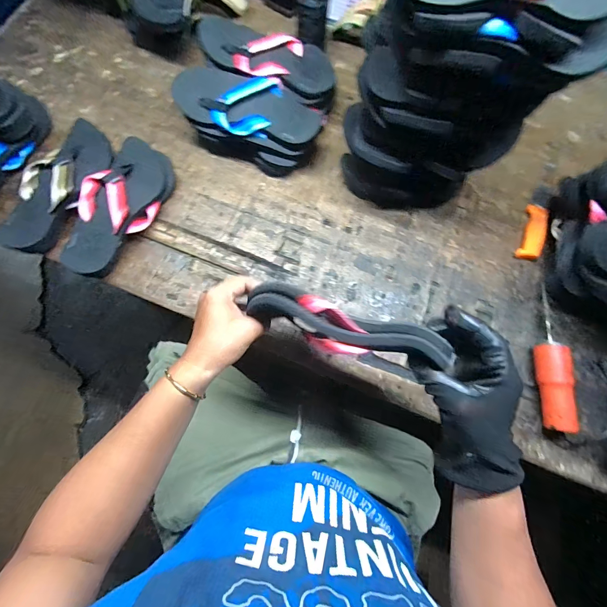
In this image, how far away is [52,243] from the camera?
1.706ft

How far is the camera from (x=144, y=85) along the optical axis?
25.28 inches

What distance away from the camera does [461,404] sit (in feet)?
0.983

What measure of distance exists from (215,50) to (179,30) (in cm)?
19.1

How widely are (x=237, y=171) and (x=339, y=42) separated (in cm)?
39.0

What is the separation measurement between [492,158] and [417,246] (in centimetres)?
17.5

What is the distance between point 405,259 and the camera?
0.559 m

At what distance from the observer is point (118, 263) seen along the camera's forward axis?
526mm

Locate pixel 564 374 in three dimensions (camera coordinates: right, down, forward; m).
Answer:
(0.389, 0.106, 0.467)

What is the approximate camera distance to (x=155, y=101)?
63.6 centimetres

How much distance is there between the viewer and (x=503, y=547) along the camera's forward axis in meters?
0.288

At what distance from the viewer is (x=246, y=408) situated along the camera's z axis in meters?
0.529

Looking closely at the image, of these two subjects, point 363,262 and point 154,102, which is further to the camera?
point 154,102

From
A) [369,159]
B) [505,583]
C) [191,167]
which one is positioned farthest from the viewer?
[191,167]

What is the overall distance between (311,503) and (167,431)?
0.176 metres

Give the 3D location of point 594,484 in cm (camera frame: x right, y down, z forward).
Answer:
(42.6, 26.6, 46.0)

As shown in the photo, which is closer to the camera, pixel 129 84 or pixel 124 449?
pixel 124 449

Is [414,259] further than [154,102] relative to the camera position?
No

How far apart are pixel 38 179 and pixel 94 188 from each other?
10.4 centimetres

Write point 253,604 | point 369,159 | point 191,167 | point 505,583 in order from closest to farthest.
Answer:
point 253,604, point 505,583, point 369,159, point 191,167

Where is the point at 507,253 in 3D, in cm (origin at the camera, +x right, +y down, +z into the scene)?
(36.6, -9.0, 56.3)

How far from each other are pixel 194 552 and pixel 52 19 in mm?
1027

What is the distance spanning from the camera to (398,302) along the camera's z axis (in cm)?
53.5
